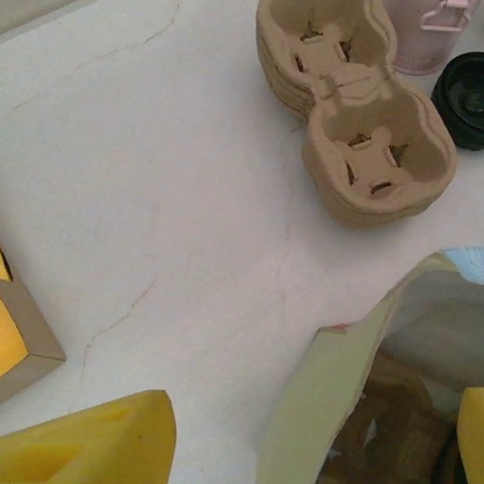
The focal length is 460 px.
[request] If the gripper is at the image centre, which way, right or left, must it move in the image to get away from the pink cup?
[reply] left
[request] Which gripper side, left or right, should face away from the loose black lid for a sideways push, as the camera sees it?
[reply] left
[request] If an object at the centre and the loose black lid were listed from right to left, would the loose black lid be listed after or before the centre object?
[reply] before
